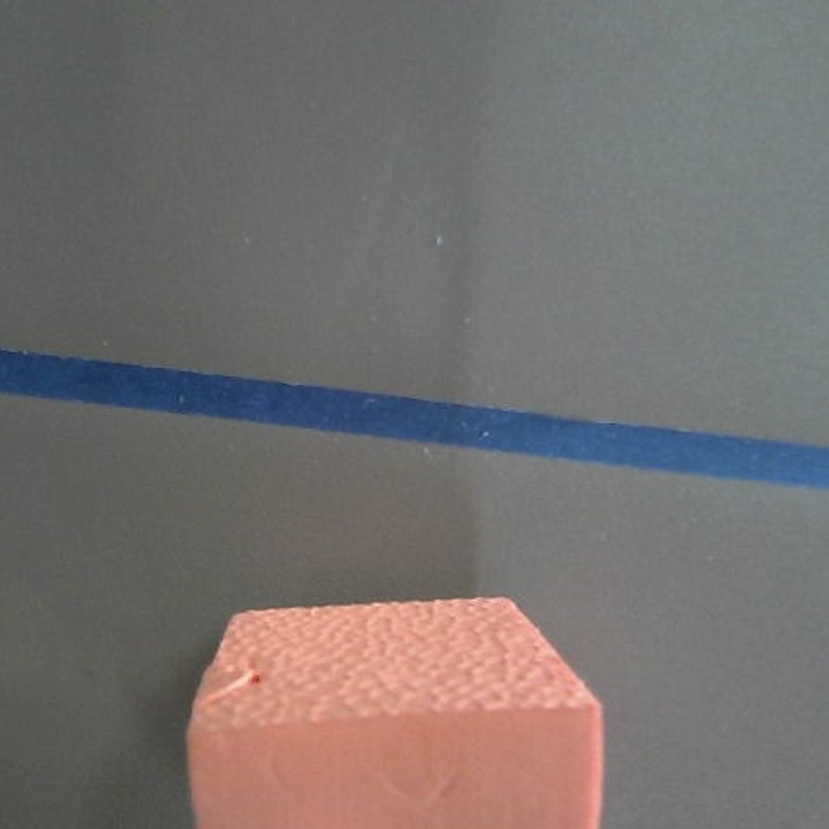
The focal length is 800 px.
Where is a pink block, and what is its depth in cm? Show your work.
Position in the image: (434, 715)
Edge pixels: (192, 713), (600, 713)
Apparent span = 600 - 192 = 408 px
True span: about 6.9 cm
Depth = focal length * true span / apparent span = 800 * 6.9 / 408 = 13.5 cm
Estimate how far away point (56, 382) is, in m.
0.207
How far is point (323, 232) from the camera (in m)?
0.208
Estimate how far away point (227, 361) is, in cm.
20.8
